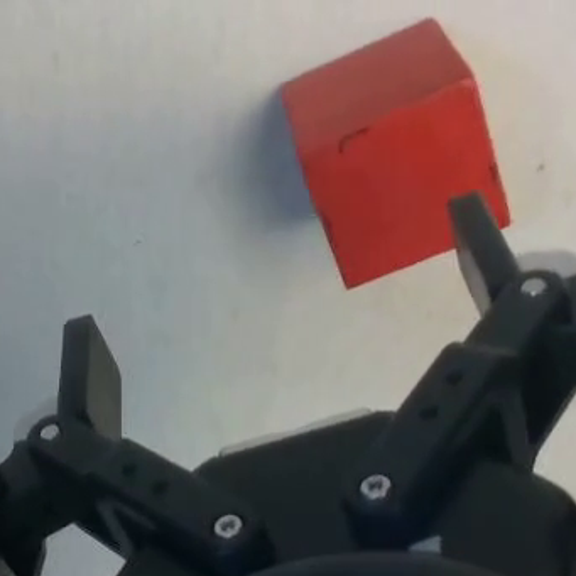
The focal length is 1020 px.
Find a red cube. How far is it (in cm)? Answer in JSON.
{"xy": [392, 142], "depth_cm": 28.1}
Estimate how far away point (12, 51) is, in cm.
31.7
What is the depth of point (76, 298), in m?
0.370
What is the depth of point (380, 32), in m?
0.314
